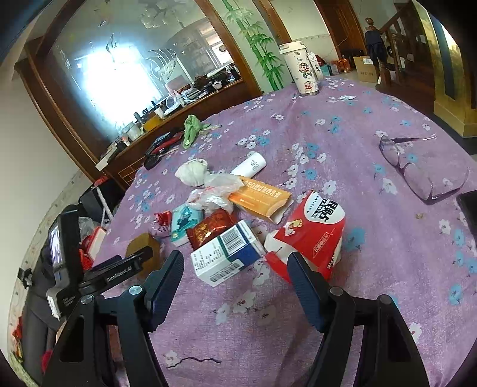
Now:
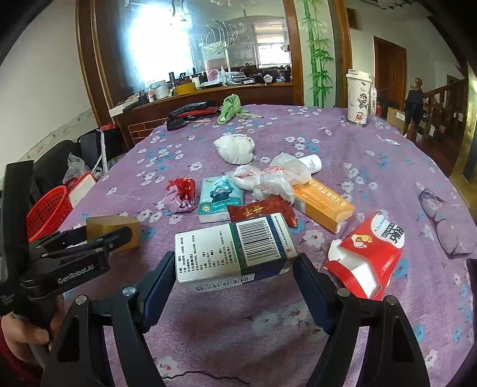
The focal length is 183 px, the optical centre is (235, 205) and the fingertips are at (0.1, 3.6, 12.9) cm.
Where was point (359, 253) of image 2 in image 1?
[288, 241]
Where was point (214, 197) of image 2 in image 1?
[180, 224]
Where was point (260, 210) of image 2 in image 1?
[204, 227]
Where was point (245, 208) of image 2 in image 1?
[195, 228]
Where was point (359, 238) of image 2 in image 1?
[292, 224]
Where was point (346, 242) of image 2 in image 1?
[280, 231]
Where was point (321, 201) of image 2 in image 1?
[256, 200]
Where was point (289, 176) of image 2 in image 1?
[220, 191]
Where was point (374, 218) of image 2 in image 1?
[309, 198]
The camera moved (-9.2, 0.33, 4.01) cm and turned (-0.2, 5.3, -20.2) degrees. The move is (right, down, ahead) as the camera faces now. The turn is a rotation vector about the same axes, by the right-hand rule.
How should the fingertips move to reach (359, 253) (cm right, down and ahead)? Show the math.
Same point in image 1: (288, 241)
Lens distortion: too large to triangulate
Depth ≈ 13.3 cm
Right of the camera ≈ 11.2 cm
Down from the camera ≈ 4.3 cm
Offset = (right, down, depth) - fingertips = (11.2, 4.3, 13.3) - (0.1, 3.6, 12.9) = (11.1, 0.7, 0.4) cm
Would closing now pinch that exact spot? no
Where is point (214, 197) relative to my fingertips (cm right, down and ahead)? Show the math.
Same point in image 1: (180, 224)
Lens distortion: small
Corrected for the turn = (180, 224) rotated by (0.2, -5.3, 20.2) degrees = (158, 200)
Shift in x = 158 - 214 = -56 px
Pixels from centre = 158 - 235 = -77 px
Depth = (focal length * move right - pixels from centre * move ahead) / shift = (183 * (-9.2) - (-77) * 4.01) / (-56) = (-1683.6 - (-308.77)) / (-56) = -1374.83 / (-56) = 24.6 cm
Right of the camera = (x - centre x) * depth / focal length = (214 - 235) * 24.6 / 183 = -2.8 cm
Down from the camera = (y - centre y) * depth / focal length = (197 - 205) * 24.6 / 183 = -1.1 cm
Offset = (right, down, depth) - fingertips = (-2.8, -1.1, 24.6) - (0.1, 3.6, 12.9) = (-2.9, -4.7, 11.7) cm
Would closing now pinch that exact spot? no
